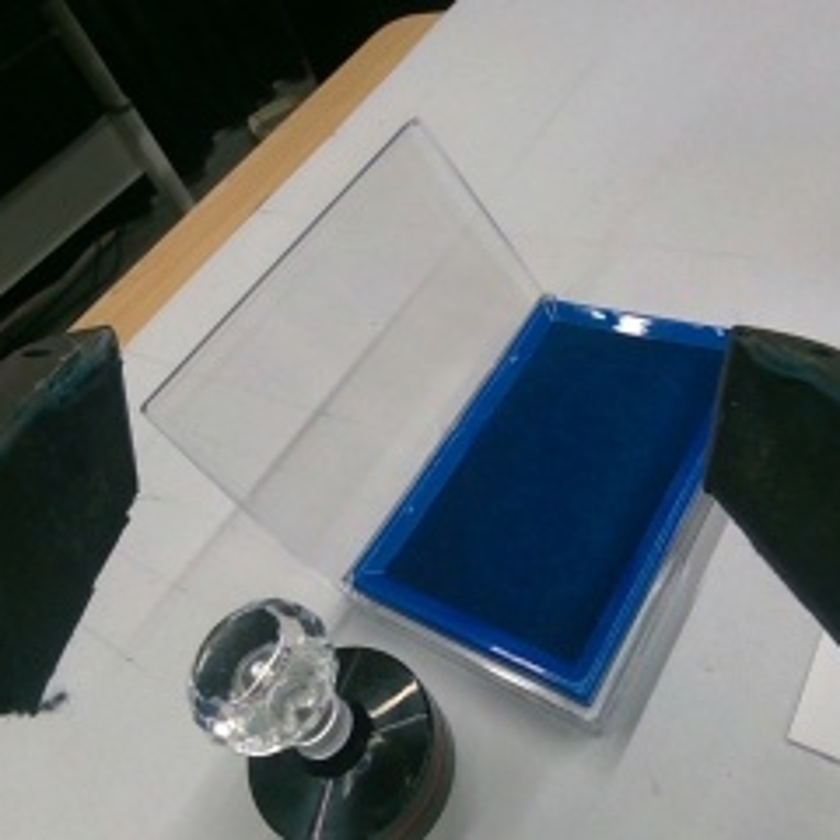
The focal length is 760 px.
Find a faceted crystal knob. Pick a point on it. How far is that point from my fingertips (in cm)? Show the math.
Where the fingertips would meet: at (416, 388), depth ≈ 10.8 cm
Faceted crystal knob: at (264, 705), depth ≈ 15.7 cm
Ahead = object depth − fingertip depth = 15.7 − 10.8 = 4.9 cm
Right of the fingertips ≈ -2.9 cm
Down from the fingertips ≈ 6.4 cm
Straight-line distance = √(ahead² + right² + down²) = √(4.9² + (-2.9)² + 6.4²) = 8.6 cm
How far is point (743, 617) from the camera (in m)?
0.20
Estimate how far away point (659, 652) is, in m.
0.20
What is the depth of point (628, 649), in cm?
19.7
